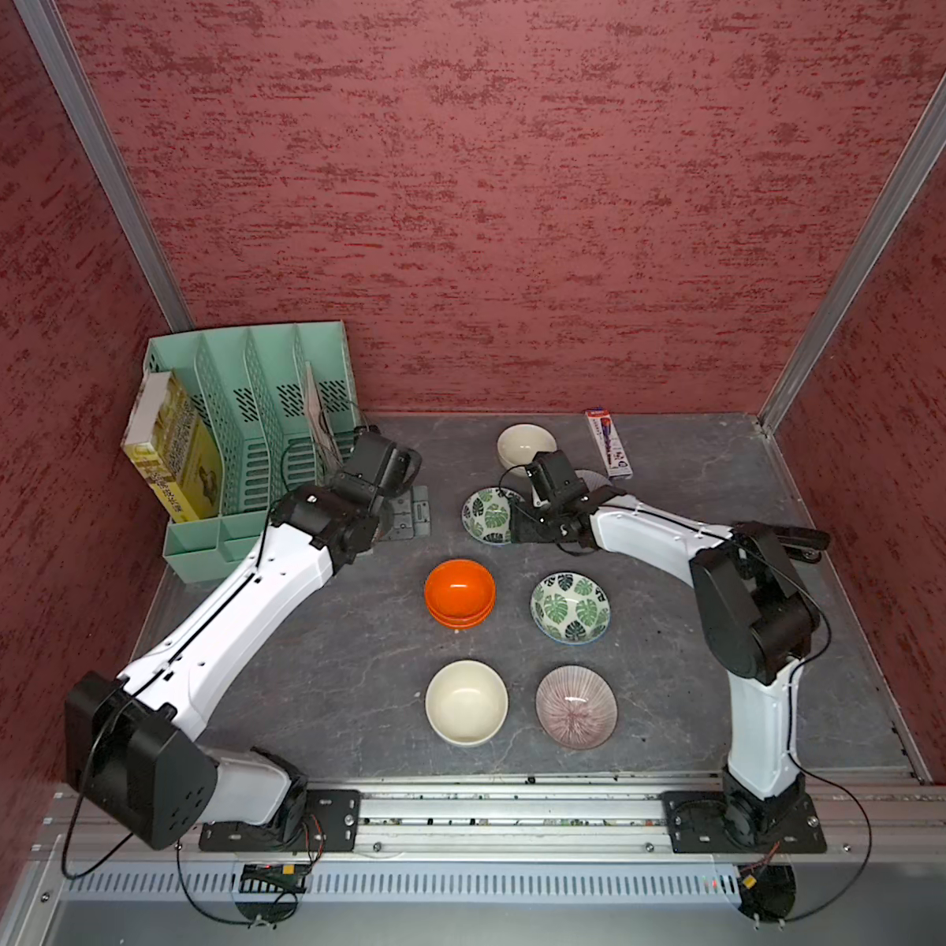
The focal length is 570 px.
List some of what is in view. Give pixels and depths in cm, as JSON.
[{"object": "small orange bowl", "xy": [459, 592], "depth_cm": 92.4}, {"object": "black stapler", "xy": [796, 541], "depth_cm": 99.8}, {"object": "white pencil lead box", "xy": [606, 432], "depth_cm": 118.9}, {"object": "large pink striped bowl", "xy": [576, 704], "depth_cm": 83.9}, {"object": "yellow book", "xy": [167, 437], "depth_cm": 86.9}, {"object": "large cream bowl", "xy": [467, 702], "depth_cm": 83.9}]
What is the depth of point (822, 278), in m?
1.020
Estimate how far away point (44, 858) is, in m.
0.729
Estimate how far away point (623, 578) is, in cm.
99.1
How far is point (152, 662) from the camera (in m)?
0.432
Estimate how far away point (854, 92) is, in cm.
79.2
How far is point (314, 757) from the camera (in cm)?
80.4
